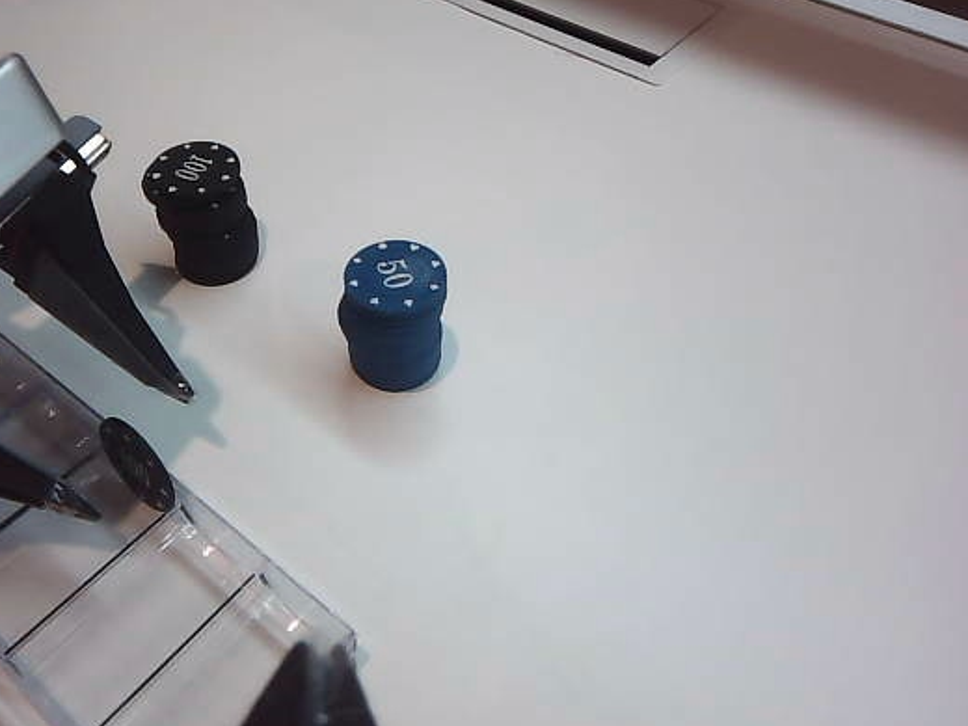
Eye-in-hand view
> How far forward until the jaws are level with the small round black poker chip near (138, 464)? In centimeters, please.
~15.9 cm
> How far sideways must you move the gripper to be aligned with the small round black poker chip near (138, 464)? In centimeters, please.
Left: 8.4 cm
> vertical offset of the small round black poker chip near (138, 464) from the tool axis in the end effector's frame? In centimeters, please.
Down: 11.6 cm
